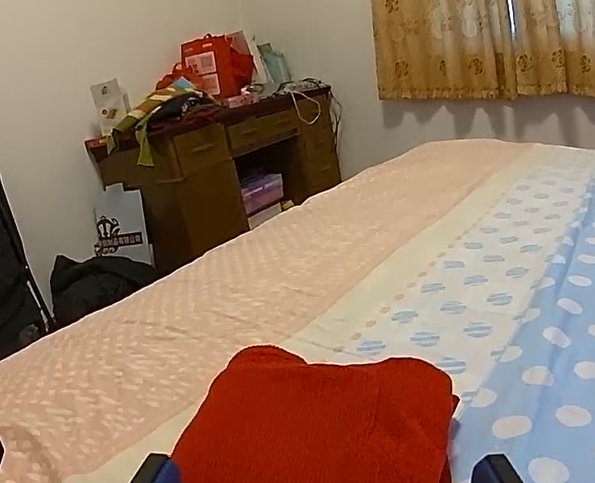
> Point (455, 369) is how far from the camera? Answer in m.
0.432 meters
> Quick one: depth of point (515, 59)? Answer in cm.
195.1 centimeters
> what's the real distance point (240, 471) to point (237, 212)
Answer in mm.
1887 millimeters
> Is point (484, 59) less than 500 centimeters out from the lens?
Yes
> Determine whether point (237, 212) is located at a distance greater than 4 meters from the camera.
No
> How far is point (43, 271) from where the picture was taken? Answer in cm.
195.5 centimeters
